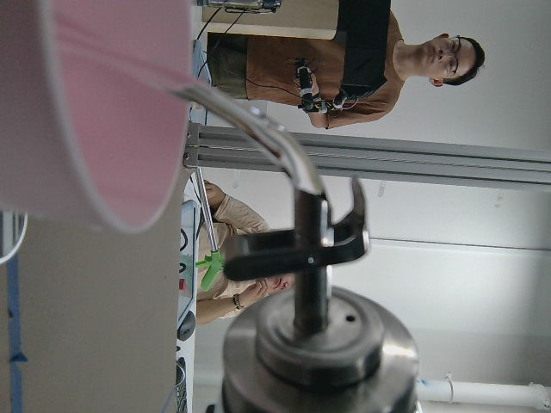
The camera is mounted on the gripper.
**Question:** Need depth of point (303, 22) from the camera. Answer in a sentence.
**Answer:** The camera is separated from point (303, 22) by 117.0 centimeters.

**Question:** Need depth of point (41, 351) from the camera. Answer in a sentence.
**Answer:** The camera is separated from point (41, 351) by 26.5 centimeters.

**Question:** Need depth of point (307, 50) from the camera. Answer in a sentence.
**Answer:** The camera is separated from point (307, 50) by 154.4 centimeters.

**Question:** Need depth of point (36, 355) from the camera. Answer in a sentence.
**Answer:** The camera is separated from point (36, 355) by 26.0 centimeters.

**Question:** Need depth of point (164, 52) from the camera. Answer in a sentence.
**Answer:** The camera is separated from point (164, 52) by 11.2 centimeters.

**Question:** Need depth of point (137, 182) from the camera. Answer in a sentence.
**Answer:** The camera is separated from point (137, 182) by 9.8 centimeters.

